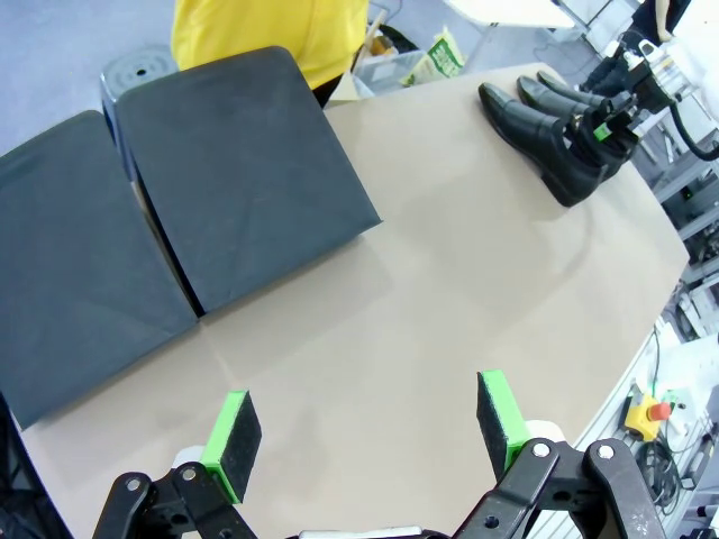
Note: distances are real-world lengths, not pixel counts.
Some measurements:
Q: dist the spot at (635, 372) to the spot at (609, 254)? No need to be exact. Reply in plain English.
A: Best guess: 30 centimeters.
Q: Is the spot at (592, 23) nearer to the point the photo was taken from than the spot at (635, 372)? Return a boolean.
A: False
Q: Nearer to camera: the spot at (609, 254), or the spot at (544, 373)? Reply in plain English.
A: Pretty sure it's the spot at (544, 373).
Q: distance between the spot at (655, 186) and the spot at (210, 355)? No need to be exact. Reply in plain English.
A: Straight line: 305 centimeters.
Q: From this vantage point, how far off is the spot at (655, 186)? No need to be exact. Reply in plain English.
A: Roughly 234 centimeters.
